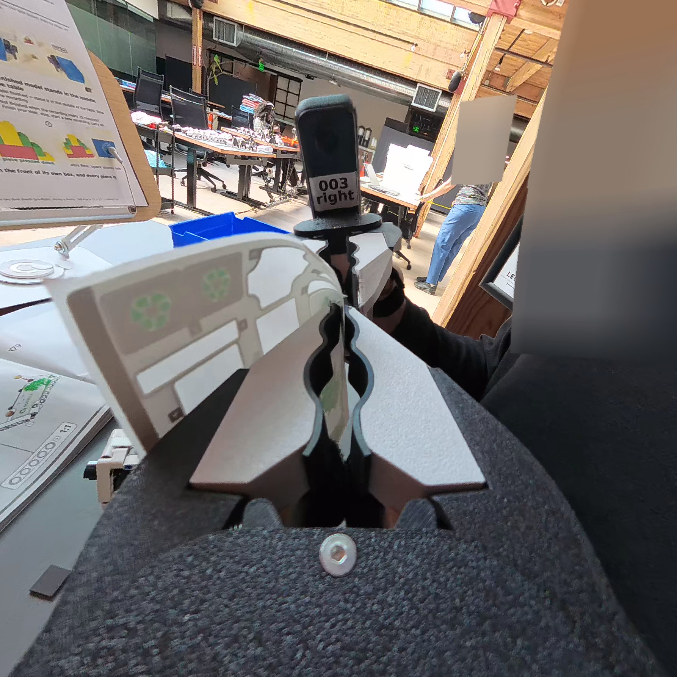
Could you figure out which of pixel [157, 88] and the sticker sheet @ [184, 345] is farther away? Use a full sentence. Seen from the camera, of pixel [157, 88] and the sticker sheet @ [184, 345] the further one is pixel [157, 88].
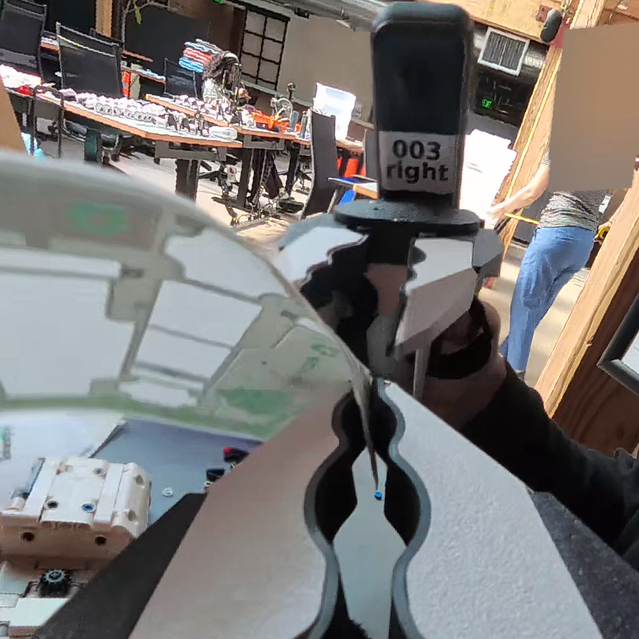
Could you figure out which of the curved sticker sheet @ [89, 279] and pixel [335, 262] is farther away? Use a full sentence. Seen from the camera, of the curved sticker sheet @ [89, 279] and pixel [335, 262] the further one is pixel [335, 262].
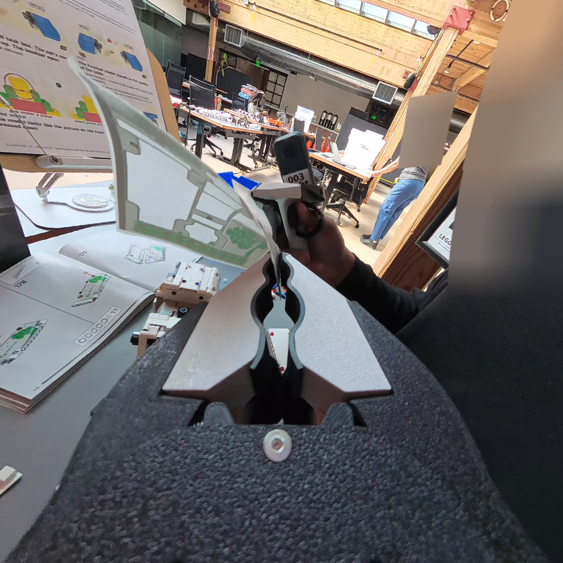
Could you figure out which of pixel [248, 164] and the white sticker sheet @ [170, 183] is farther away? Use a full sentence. Seen from the camera, of pixel [248, 164] and the white sticker sheet @ [170, 183] the further one is pixel [248, 164].
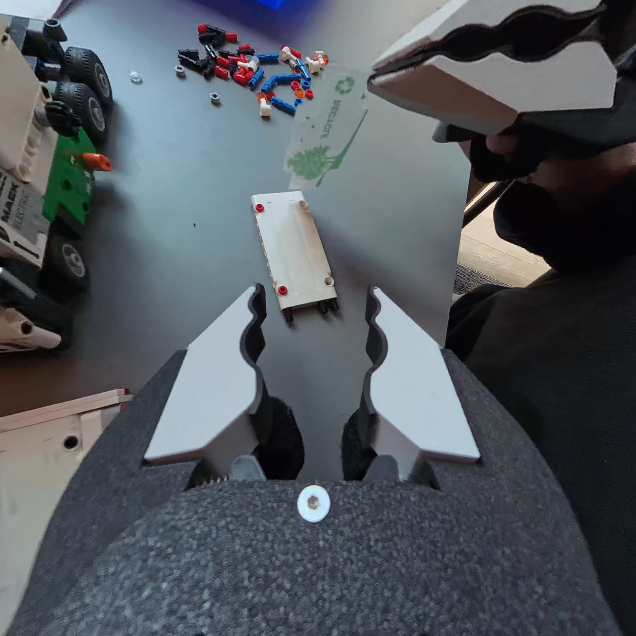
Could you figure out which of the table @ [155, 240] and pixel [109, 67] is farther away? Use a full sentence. Seen from the camera, of the table @ [155, 240] and pixel [109, 67] the further one is pixel [109, 67].
